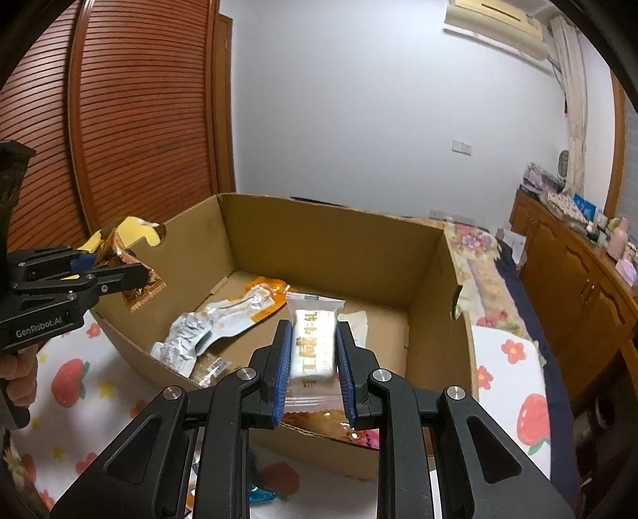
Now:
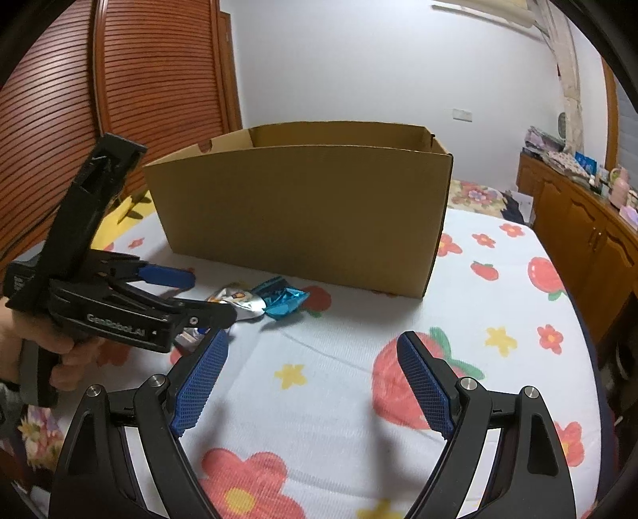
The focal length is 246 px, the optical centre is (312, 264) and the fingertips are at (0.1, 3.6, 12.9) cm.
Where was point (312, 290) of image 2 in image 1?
[281, 468]
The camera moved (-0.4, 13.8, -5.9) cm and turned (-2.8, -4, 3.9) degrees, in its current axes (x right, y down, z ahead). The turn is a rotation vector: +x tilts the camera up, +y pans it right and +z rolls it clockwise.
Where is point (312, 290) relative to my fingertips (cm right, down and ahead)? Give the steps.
Same point in image 1: (281, 468)
Lens distortion: too large to triangulate
Estimated depth: about 21.7 cm
Right of the camera = (x - centre x) * depth / focal length = (312 - 312) * 21.7 / 246 = 0.0 cm
Down from the camera = (y - centre y) * depth / focal length = (290 - 264) * 21.7 / 246 = 2.3 cm
Offset = (right, down, depth) - fingertips = (0.0, 2.3, 21.7) - (0.1, 3.6, 12.9) = (-0.1, -1.3, 8.8) cm
Between the fingers? no
